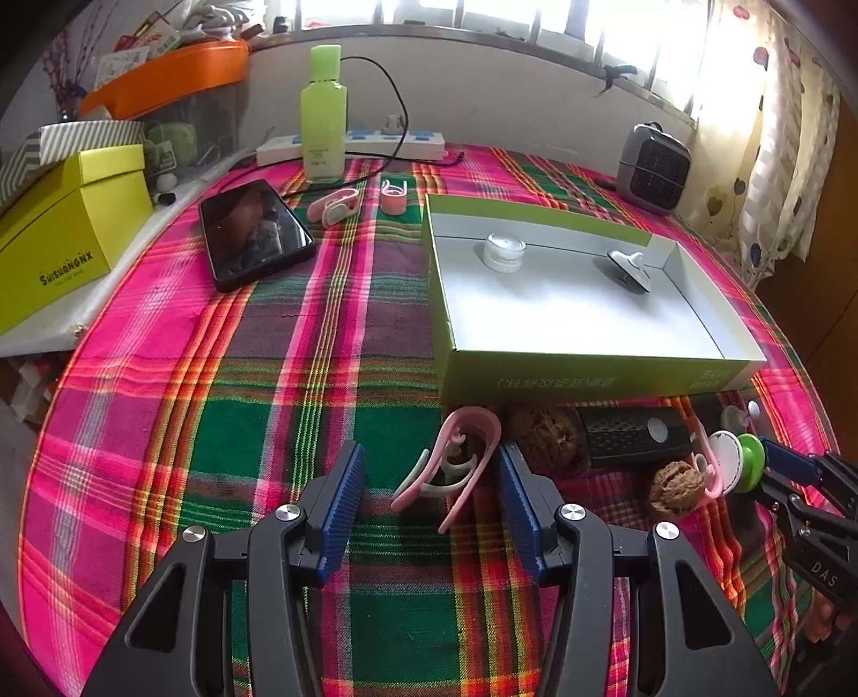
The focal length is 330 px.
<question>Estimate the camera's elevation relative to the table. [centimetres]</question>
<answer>12.4</answer>
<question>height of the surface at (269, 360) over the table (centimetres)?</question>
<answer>0.0</answer>
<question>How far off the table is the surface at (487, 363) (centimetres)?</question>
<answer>3.2</answer>
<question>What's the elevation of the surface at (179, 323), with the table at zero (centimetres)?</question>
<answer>0.0</answer>
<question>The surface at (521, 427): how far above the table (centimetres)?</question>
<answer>2.0</answer>
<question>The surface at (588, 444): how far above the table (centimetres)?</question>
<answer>2.1</answer>
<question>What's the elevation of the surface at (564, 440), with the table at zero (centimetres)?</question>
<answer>2.2</answer>
